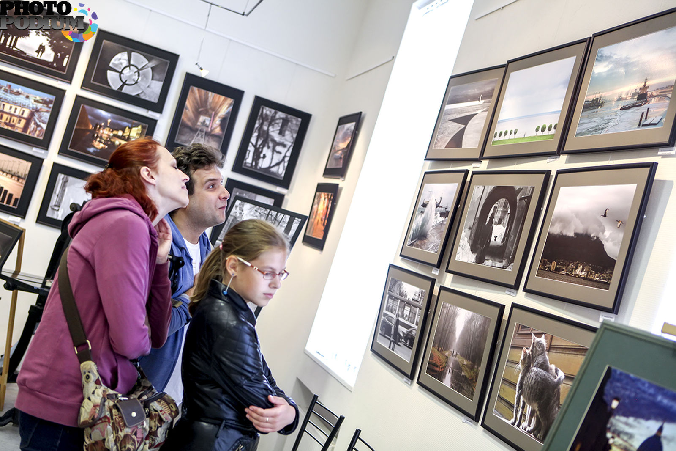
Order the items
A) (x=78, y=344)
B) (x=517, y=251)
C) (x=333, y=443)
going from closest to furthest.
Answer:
(x=78, y=344)
(x=517, y=251)
(x=333, y=443)

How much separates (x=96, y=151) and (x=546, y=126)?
17.4 feet

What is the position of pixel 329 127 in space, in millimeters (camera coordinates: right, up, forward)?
(-100, 1187, 7055)

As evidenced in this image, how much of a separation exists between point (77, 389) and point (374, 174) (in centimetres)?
396

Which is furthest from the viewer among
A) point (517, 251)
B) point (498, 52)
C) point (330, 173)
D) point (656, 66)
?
point (330, 173)

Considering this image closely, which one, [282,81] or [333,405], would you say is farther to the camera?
[282,81]

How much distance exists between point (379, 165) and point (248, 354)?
3586 mm

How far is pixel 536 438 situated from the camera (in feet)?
8.43

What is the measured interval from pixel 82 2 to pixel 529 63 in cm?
538

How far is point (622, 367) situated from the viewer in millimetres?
1563

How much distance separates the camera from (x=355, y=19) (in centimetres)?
733

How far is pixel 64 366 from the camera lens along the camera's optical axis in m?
1.88

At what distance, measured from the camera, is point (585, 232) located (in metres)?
2.62

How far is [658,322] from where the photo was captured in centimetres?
222

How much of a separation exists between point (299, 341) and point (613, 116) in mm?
4000

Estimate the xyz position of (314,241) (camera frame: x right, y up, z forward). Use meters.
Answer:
(-0.26, -0.17, 6.30)

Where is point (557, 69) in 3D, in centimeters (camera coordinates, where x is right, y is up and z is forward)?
(119, 85, 315)

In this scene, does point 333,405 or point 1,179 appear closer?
point 333,405

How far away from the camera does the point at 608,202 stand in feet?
8.37

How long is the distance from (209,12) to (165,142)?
5.47ft

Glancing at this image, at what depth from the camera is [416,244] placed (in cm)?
405

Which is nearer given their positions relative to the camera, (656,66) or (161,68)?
(656,66)

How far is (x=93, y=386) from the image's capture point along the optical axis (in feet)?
6.16
